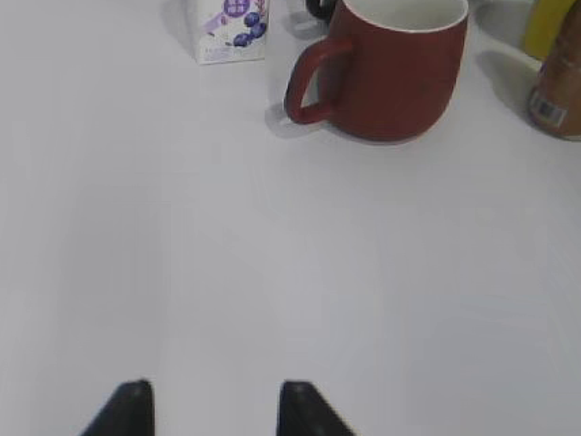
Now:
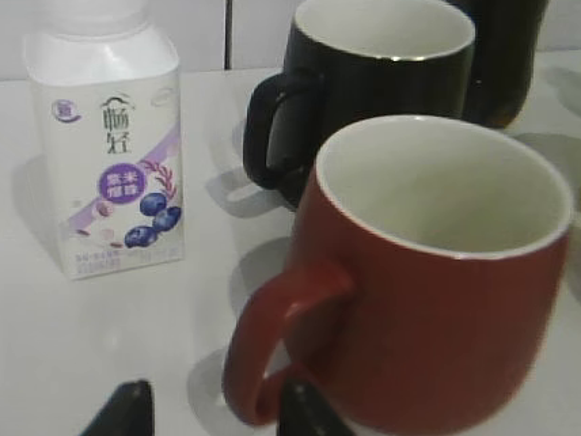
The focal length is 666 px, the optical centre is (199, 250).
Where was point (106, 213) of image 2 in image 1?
[225, 23]
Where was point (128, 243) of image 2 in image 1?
[235, 44]
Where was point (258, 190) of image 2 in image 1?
[314, 24]
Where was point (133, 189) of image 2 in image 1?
[242, 9]
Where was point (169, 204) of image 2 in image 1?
[260, 20]
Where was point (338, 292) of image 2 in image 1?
[346, 52]
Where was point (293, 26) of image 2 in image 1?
out of view
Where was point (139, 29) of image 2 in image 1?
out of view
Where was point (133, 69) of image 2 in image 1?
out of view
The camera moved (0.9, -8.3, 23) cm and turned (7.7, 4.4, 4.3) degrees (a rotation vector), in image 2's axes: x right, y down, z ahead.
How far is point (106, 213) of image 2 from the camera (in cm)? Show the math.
Match in image 1: (225, 23)
Lens distortion: small
With the camera's turn undone = (225, 23) rotated by (-7.7, -4.4, -4.3) degrees = (161, 120)
Disparity in y = 120 - 213 = -93 px
Pixels from centre = 120 - 250 = -130 px
Depth = (focal length * move down - pixels from centre * move ahead) / disparity = (666 * (-8.3) - (-130) * 23) / (-93) = (-5527.8 - (-2990)) / (-93) = -2537.8 / (-93) = 27.3 cm
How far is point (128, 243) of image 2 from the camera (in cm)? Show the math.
Match in image 1: (235, 44)
Lens distortion: small
With the camera's turn undone = (235, 44) rotated by (-7.7, -4.4, -4.3) degrees = (172, 139)
Disparity in y = 139 - 243 = -104 px
Pixels from centre = 139 - 250 = -111 px
Depth = (focal length * move down - pixels from centre * move ahead) / disparity = (666 * (-8.3) - (-111) * 23) / (-104) = (-5527.8 - (-2553)) / (-104) = -2974.8 / (-104) = 28.6 cm
